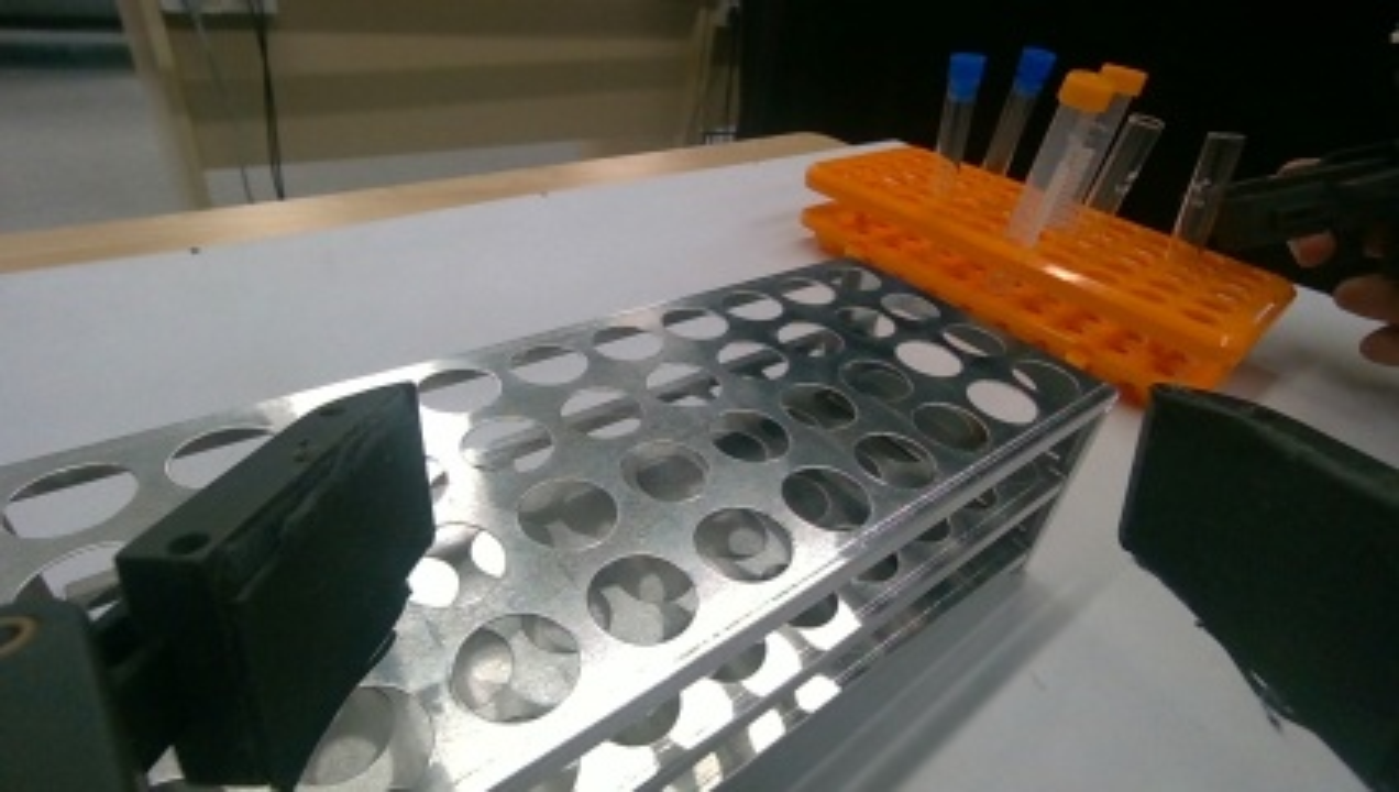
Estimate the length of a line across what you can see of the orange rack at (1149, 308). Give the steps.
Physical size ≈ 23.3 cm
Edges: (829, 202), (1245, 351)
Size in pixels = √((1245 − 829)² + (351 − 202)²) = 442 px
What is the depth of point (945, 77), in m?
1.303
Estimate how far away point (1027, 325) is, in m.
0.359
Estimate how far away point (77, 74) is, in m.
2.898
